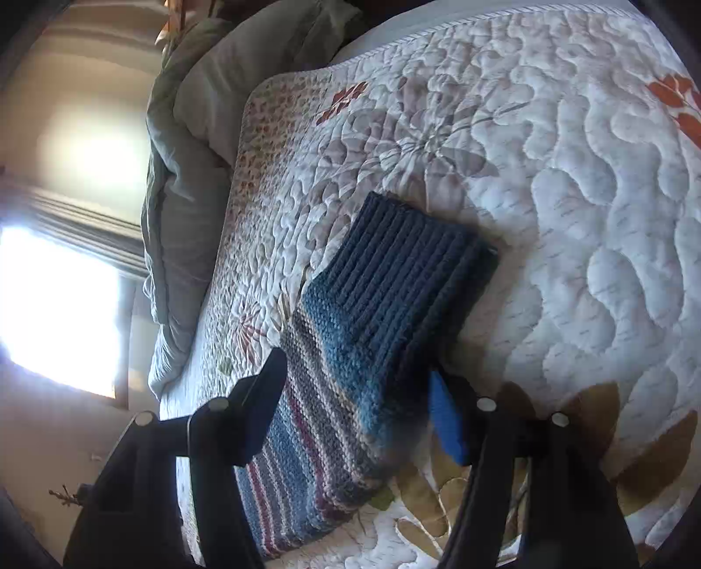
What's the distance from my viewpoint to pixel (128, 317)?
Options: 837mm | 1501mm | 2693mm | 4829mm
1501mm

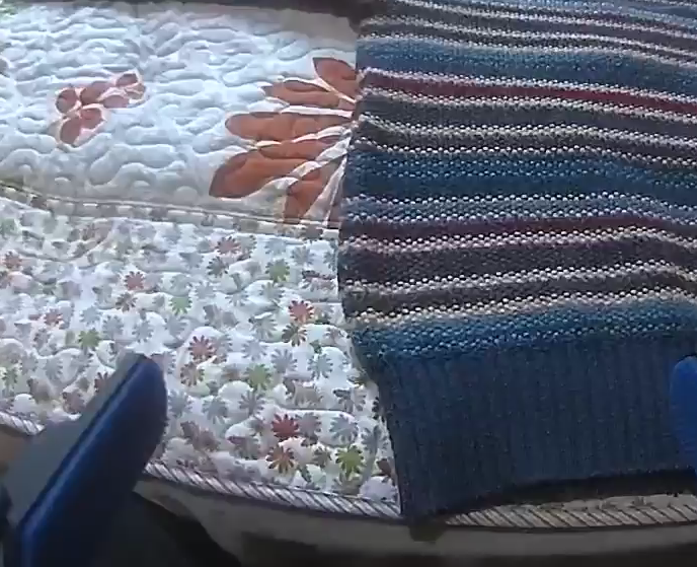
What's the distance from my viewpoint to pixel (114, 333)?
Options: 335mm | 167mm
335mm

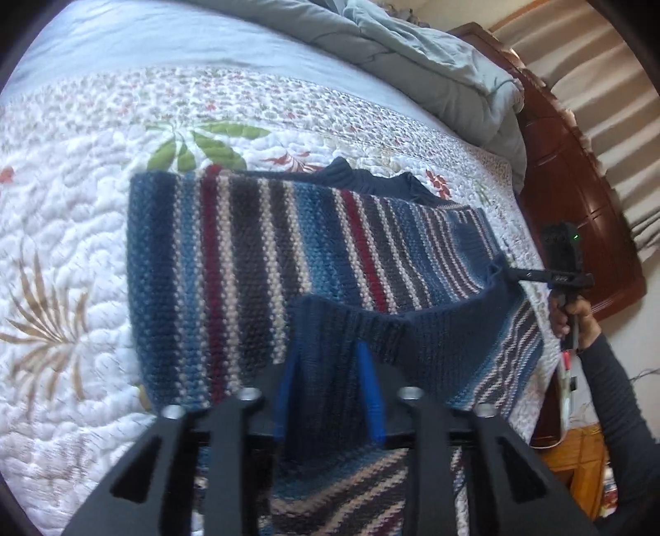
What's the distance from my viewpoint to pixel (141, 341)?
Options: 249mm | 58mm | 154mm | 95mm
95mm

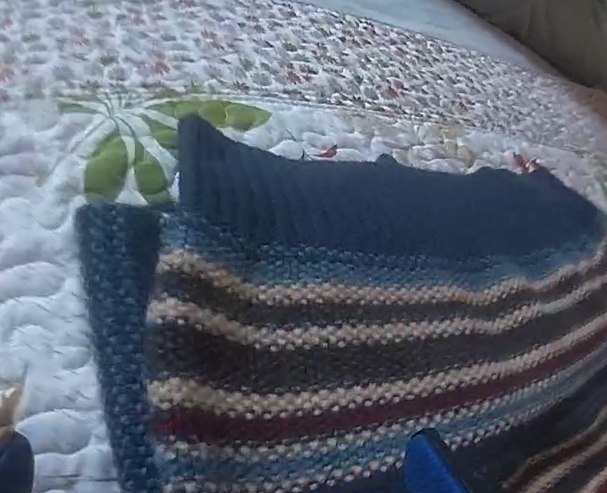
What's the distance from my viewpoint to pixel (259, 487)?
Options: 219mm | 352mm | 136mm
136mm

